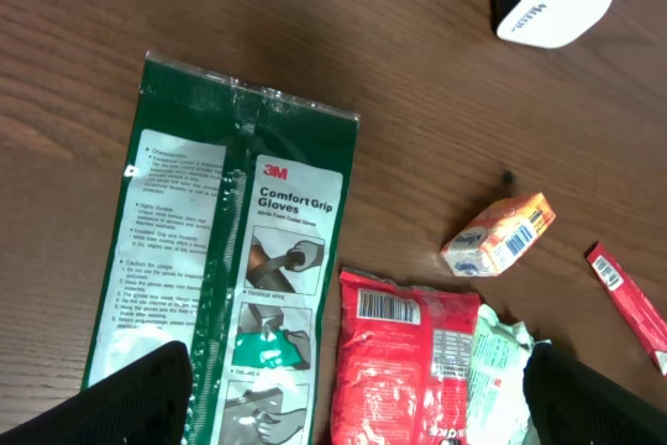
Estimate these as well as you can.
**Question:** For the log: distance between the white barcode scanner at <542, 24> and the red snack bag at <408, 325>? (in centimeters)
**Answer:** I'd say 27.6 centimeters.

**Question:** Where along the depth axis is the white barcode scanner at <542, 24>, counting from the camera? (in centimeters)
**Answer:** The camera is 33.6 centimeters from the white barcode scanner at <542, 24>.

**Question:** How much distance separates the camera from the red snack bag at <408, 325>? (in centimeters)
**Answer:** The depth is 26.5 centimeters.

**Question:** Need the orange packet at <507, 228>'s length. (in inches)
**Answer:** It measures roughly 3.4 inches.

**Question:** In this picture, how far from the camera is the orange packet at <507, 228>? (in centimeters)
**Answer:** Roughly 28.1 centimeters.

